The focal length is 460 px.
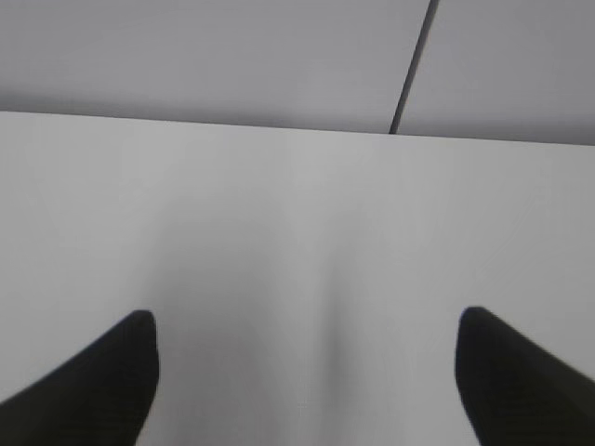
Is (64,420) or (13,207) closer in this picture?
(64,420)

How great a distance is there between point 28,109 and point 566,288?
48.9cm

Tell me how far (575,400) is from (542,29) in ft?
1.146

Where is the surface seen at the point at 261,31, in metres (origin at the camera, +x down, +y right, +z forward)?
(-0.142, -0.029, 0.368)

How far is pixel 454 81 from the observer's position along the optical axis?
39.7cm

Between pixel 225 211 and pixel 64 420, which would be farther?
pixel 225 211

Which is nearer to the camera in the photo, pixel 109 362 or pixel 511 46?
pixel 109 362

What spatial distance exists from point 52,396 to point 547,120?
1.472 feet

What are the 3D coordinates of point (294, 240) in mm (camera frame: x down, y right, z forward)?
(24, -2, 339)

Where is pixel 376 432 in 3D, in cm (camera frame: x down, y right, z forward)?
(13.0, 4.5, 26.7)

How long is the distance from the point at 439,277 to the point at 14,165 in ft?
1.135

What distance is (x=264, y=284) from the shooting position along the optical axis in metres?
0.319

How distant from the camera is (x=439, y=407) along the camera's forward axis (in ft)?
0.901

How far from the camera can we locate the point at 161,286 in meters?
0.318

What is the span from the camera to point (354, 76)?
0.399 meters

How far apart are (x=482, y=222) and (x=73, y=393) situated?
32.4cm

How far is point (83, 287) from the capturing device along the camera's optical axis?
1.040ft

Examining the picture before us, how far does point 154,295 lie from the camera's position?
0.314 m

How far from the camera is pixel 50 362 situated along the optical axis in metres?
0.289

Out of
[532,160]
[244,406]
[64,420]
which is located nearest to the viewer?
[64,420]

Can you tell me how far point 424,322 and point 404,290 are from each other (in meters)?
0.025

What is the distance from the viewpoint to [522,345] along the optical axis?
0.091 m

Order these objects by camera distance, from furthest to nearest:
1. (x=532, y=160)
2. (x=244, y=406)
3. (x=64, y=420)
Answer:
(x=532, y=160), (x=244, y=406), (x=64, y=420)
